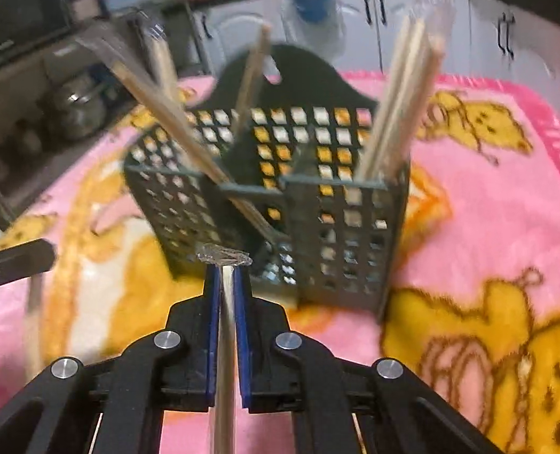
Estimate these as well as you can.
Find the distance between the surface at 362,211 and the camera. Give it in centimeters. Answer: About 16.2 centimetres.
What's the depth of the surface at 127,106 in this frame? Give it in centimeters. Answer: About 110.1 centimetres.
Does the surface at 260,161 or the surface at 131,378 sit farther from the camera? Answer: The surface at 260,161.
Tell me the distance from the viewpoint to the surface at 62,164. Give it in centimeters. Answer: About 83.7 centimetres.
